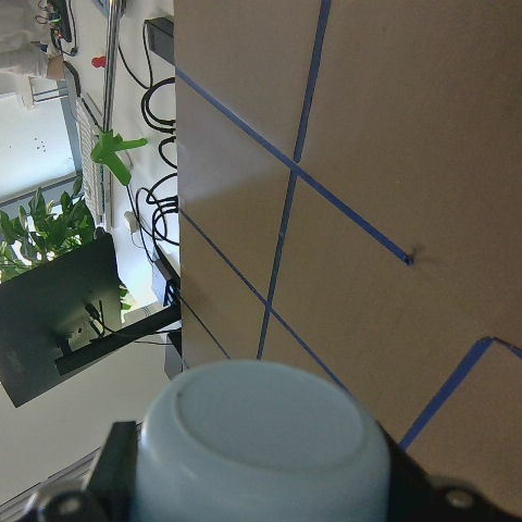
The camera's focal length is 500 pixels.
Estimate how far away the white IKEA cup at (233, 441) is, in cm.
12.0
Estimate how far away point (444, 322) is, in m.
0.437
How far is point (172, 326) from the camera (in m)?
1.203
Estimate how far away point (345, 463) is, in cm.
10.9
